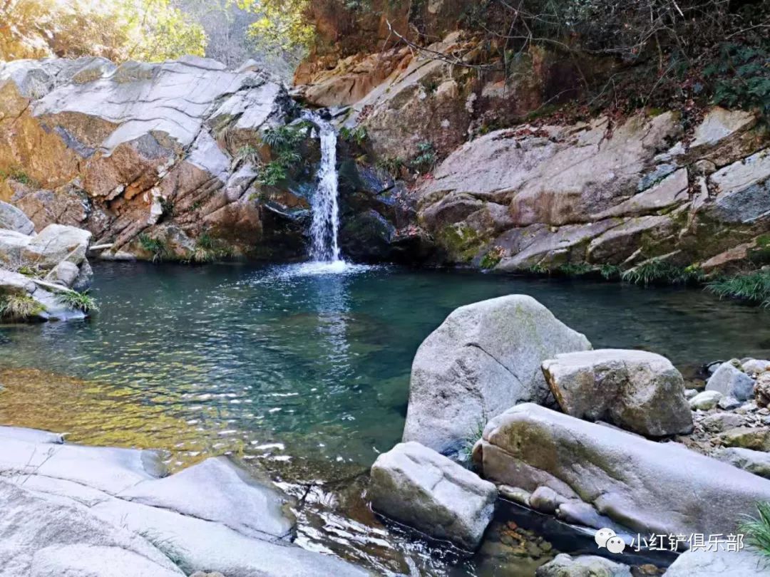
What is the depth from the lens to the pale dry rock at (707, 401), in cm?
478.9
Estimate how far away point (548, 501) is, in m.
3.816
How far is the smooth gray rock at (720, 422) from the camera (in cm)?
441.4
